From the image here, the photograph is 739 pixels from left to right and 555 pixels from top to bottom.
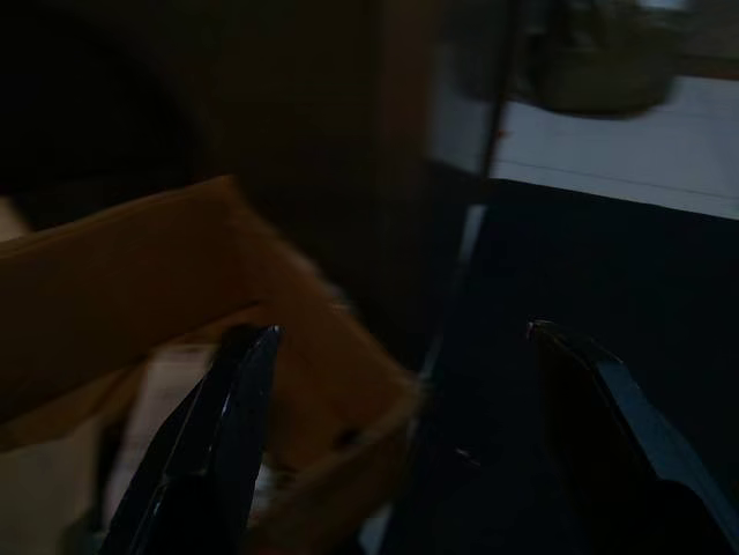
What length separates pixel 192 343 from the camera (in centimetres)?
51.8

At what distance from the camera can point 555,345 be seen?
3.75 inches

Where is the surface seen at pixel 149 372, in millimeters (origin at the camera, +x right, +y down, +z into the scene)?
(-209, 95, 446)

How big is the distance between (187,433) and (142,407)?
40.2 centimetres

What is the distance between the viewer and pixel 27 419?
18.29 inches

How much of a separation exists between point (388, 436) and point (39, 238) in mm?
336

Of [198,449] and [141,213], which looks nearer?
[198,449]

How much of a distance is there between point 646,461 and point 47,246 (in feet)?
1.513

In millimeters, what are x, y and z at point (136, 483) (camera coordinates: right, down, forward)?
(-33, 30, 67)

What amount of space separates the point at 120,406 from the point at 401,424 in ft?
1.061

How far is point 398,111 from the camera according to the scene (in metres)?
0.452

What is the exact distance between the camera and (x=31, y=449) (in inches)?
16.57

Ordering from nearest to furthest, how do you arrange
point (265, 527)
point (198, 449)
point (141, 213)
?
point (198, 449)
point (265, 527)
point (141, 213)

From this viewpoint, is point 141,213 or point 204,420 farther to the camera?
point 141,213

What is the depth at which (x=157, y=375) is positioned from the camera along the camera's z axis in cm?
44.5

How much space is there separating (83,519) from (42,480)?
0.064 meters

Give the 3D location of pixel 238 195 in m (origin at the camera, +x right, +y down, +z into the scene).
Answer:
(-0.125, -0.073, 0.447)

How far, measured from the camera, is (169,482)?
0.210 feet

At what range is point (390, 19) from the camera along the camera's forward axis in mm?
397

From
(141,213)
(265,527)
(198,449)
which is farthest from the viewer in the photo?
(141,213)

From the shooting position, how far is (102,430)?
0.436 metres

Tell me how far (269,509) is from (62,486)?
252mm
